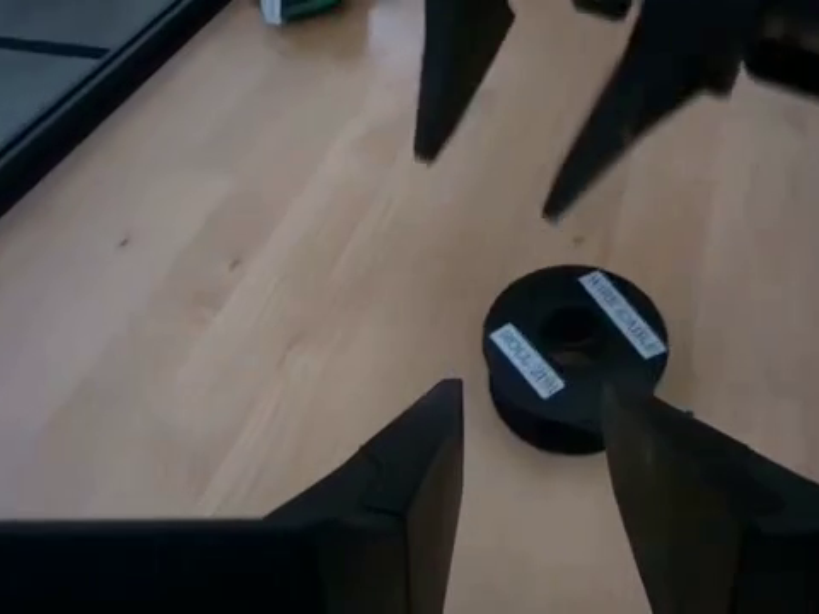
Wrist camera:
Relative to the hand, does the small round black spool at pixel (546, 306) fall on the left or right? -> Right
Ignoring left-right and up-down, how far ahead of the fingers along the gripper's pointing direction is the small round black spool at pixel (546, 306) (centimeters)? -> 10.0 cm
